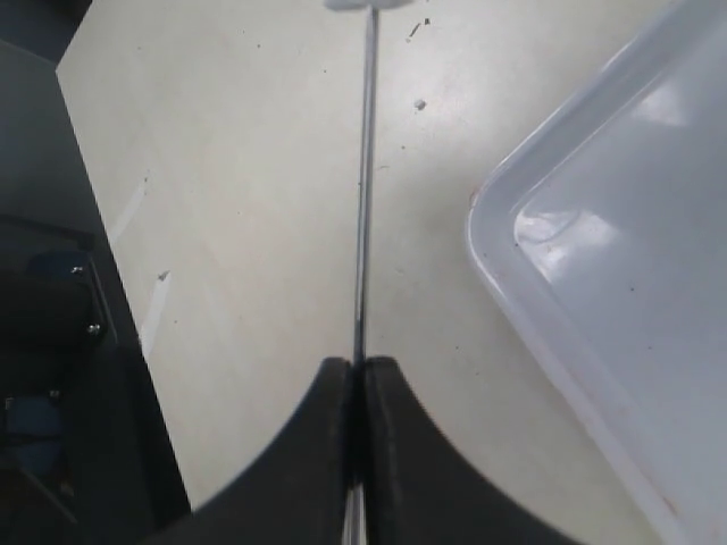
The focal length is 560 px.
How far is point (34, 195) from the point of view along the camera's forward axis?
133.7cm

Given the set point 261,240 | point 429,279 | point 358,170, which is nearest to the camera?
point 429,279

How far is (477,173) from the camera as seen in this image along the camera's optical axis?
26.5 centimetres

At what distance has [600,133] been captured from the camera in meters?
0.227

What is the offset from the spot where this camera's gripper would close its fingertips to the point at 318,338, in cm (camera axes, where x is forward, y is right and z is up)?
(18.7, -2.3, -1.8)

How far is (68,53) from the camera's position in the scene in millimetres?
723

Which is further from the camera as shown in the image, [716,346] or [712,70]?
[712,70]

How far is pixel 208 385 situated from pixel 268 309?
69mm

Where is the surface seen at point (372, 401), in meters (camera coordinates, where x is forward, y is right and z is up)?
(0.095, 0.002, -0.026)

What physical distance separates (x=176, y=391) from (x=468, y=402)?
0.226 m

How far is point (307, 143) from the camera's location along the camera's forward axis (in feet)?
1.166

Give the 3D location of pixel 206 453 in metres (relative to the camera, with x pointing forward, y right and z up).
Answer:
(0.346, -0.096, -0.126)

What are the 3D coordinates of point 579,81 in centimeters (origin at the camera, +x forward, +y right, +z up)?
(24.1, 9.3, 7.2)

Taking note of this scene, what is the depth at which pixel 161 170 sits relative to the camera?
476mm

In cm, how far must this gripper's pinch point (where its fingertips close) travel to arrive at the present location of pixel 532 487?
12.8

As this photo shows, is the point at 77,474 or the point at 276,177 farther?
the point at 77,474

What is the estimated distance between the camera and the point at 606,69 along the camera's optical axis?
22.4 centimetres

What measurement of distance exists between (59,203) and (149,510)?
119.8cm

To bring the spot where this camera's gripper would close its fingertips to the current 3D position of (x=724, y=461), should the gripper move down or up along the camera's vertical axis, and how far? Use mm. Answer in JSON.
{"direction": "down", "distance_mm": 34}

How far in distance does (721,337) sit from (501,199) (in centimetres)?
9.7

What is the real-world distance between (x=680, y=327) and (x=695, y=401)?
0.96 inches

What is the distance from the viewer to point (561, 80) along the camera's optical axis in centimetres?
24.7

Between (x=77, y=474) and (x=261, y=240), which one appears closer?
(x=261, y=240)

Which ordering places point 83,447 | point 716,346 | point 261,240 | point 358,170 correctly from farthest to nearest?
point 83,447 → point 261,240 → point 358,170 → point 716,346

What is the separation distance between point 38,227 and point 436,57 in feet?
4.323

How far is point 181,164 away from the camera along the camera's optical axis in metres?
0.456

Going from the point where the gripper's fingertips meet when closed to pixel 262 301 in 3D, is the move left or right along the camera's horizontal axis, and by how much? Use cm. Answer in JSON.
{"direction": "left", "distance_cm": 6.1}
